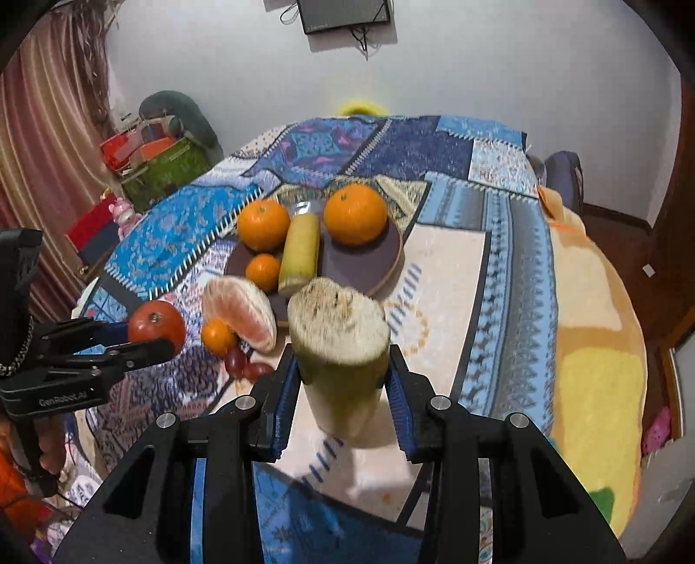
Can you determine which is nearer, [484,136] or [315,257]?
[315,257]

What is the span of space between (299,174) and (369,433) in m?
0.42

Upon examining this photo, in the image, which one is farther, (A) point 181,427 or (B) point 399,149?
(B) point 399,149

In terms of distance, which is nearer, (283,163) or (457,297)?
(457,297)

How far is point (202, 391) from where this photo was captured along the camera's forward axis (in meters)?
0.20

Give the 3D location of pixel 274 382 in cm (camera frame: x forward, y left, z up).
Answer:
(8.7, 2.3, -3.3)

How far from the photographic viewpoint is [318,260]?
28.6 cm

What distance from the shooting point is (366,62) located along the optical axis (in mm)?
917

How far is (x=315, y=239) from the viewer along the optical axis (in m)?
0.27

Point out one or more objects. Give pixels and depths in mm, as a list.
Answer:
- little orange [216,335]: 212 mm

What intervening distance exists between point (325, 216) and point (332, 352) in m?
0.22

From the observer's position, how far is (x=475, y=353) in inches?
7.51

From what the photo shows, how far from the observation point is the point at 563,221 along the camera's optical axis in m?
0.31

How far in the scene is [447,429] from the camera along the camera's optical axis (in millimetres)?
62

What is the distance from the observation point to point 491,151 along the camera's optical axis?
1.278 ft

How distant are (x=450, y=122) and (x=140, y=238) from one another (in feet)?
2.08

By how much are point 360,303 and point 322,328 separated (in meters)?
0.02

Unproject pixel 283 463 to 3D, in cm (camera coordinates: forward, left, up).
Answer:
(15.2, 3.8, -12.0)
